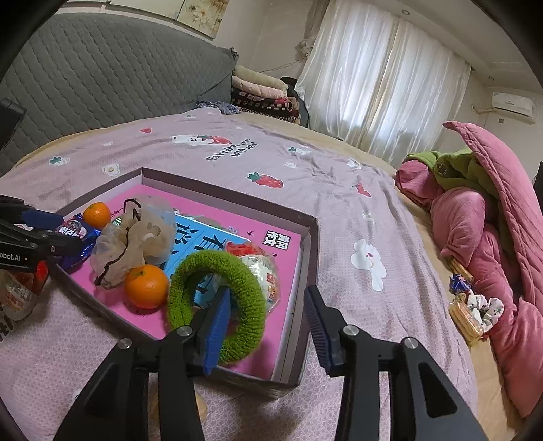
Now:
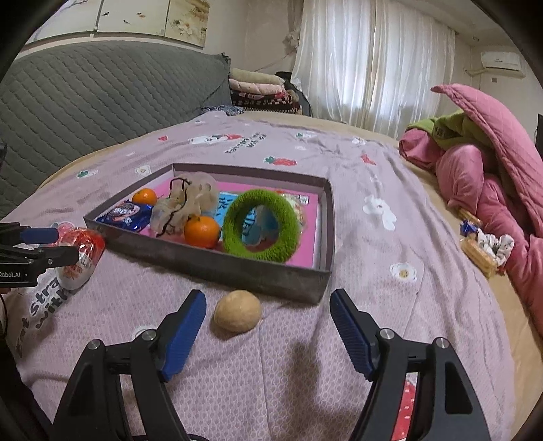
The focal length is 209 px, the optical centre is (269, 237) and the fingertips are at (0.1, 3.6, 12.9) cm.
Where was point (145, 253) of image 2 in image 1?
[84, 300]
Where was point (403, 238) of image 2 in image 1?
[390, 302]
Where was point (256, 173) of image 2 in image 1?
[232, 197]
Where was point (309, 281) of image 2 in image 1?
[267, 387]
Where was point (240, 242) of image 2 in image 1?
[191, 308]
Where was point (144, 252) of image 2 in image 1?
[83, 299]
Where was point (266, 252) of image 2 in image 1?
[219, 347]
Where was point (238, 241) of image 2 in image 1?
[187, 310]
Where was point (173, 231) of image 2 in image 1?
[110, 285]
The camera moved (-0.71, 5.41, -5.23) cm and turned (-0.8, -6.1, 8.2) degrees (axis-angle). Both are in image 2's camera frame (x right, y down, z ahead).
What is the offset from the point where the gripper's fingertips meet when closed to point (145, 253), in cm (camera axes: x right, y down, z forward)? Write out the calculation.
Match in image 1: (84, 300)
Lens distortion: too large to triangulate
Estimated depth ~ 18.2 cm
Right of the camera ~ -12.4 cm
Down from the camera ~ 1.6 cm
Offset = (right, down, depth) - fingertips = (-12.4, 1.6, 18.2) - (0.1, 3.6, 12.9) = (-12.5, -2.0, 5.3) cm
Between the fingers? no
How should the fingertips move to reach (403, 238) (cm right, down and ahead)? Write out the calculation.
Match in image 1: (390, 302)
Lens distortion: too large to triangulate
Estimated depth ~ 25.6 cm
Right of the camera ~ 19.2 cm
Down from the camera ~ 0.2 cm
Offset = (right, down, depth) - fingertips = (19.2, 0.2, 25.6) - (0.1, 3.6, 12.9) = (19.1, -3.4, 12.7) cm
Between the fingers? no
